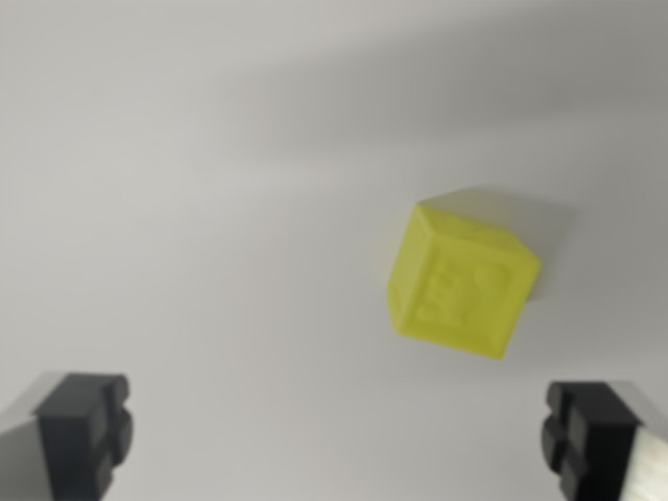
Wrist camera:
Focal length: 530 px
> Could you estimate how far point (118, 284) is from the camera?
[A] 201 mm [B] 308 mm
B
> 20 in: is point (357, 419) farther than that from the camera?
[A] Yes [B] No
B
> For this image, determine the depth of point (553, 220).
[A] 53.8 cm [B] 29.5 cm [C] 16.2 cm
B
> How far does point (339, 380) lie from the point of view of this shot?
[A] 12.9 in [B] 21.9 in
A
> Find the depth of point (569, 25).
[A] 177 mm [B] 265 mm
B
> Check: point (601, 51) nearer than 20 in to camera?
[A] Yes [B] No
A
